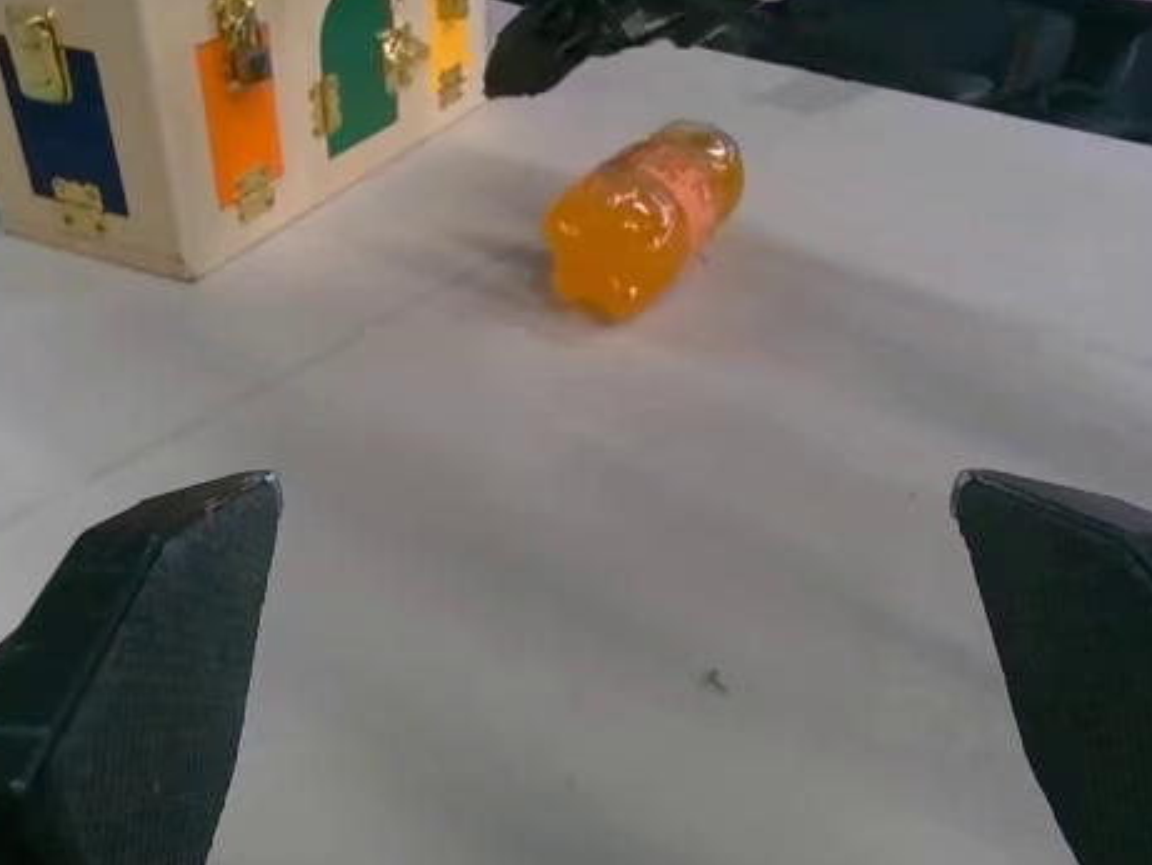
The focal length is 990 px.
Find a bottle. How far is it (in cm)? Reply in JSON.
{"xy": [643, 221], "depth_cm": 35.7}
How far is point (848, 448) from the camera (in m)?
0.312
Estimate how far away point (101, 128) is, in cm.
37.2
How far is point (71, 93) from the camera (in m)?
0.366
